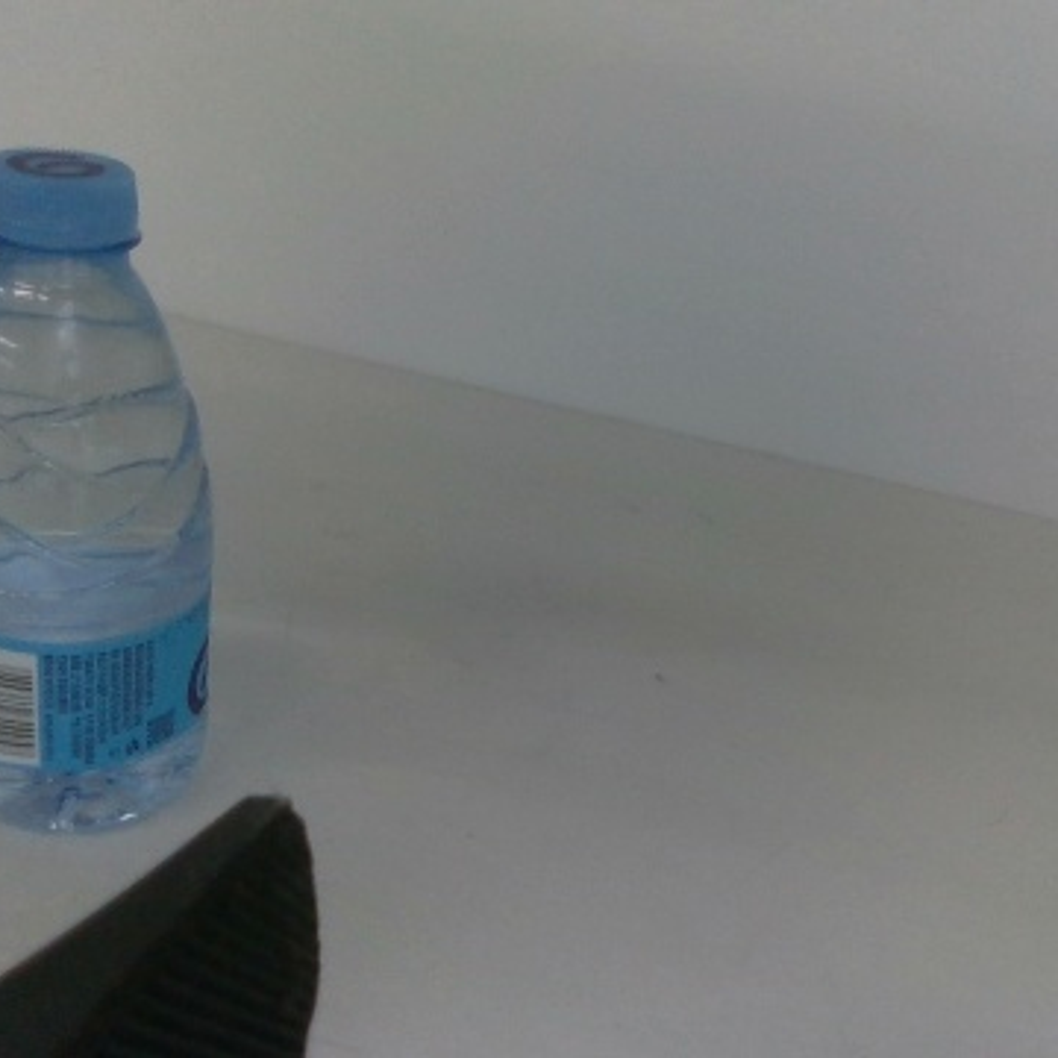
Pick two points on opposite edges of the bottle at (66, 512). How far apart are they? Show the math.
True span: about 16.6 cm
Edge pixels: (66, 154), (66, 830)
Apparent span = 830 - 154 = 676 px
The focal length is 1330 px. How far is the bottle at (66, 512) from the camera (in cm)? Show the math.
Depth = focal length * true span / apparent span = 1330 * 16.6 / 676 = 32.7 cm
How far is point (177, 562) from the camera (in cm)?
32.7
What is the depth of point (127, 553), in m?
0.315
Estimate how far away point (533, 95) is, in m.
0.596
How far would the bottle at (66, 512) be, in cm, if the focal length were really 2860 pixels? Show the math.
Depth = focal length * true span / apparent span = 2860 * 16.6 / 676 = 70.2 cm
